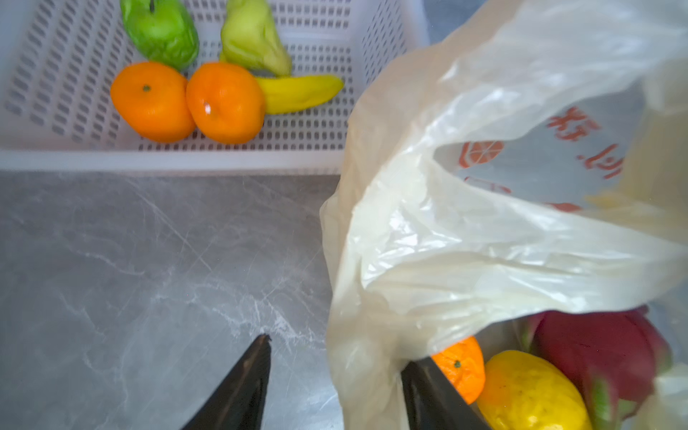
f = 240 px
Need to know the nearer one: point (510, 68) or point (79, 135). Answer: Point (510, 68).
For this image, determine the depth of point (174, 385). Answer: 22.3 cm.
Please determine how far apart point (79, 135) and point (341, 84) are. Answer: 26.9 cm.
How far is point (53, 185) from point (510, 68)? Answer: 40.3 cm.
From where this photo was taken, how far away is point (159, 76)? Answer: 24.3 cm.
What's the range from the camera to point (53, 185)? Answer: 25.9 cm.
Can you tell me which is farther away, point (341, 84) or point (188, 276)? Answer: Point (341, 84).
